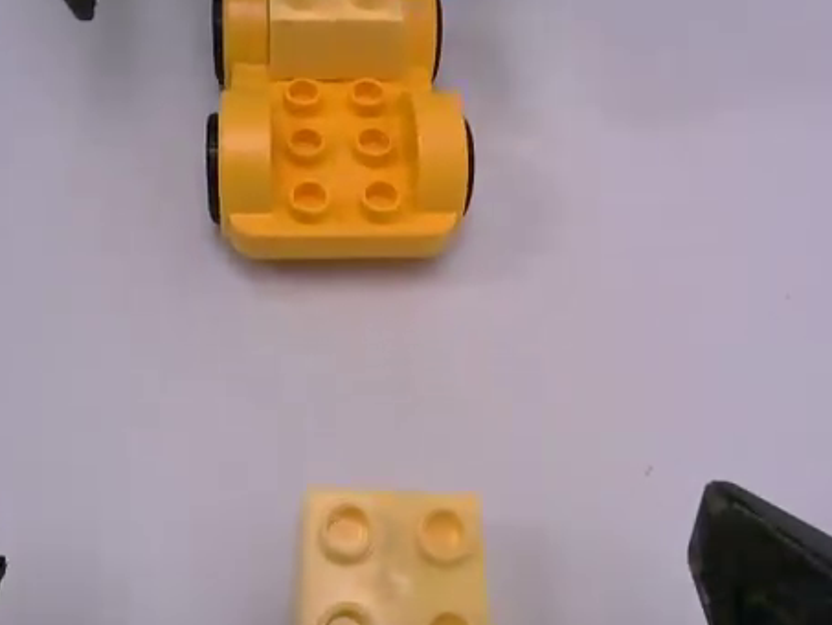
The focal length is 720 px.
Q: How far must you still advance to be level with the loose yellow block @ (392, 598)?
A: 1.2 cm
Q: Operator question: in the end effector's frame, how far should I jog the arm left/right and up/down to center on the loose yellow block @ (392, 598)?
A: 0.8 cm to the right and 2.8 cm down
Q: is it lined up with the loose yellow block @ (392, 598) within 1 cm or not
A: No
